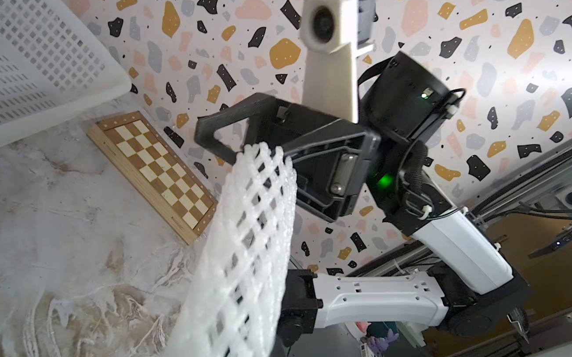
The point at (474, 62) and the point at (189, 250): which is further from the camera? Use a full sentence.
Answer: Measured from the camera, the farther of the point at (474, 62) and the point at (189, 250) is the point at (474, 62).
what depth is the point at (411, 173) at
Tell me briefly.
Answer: The point at (411, 173) sits 30.9 cm from the camera.
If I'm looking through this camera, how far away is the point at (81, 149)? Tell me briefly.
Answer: The depth at the point at (81, 149) is 42.8 cm.
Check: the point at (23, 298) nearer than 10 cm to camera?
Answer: no
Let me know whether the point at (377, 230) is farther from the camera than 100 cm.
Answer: no
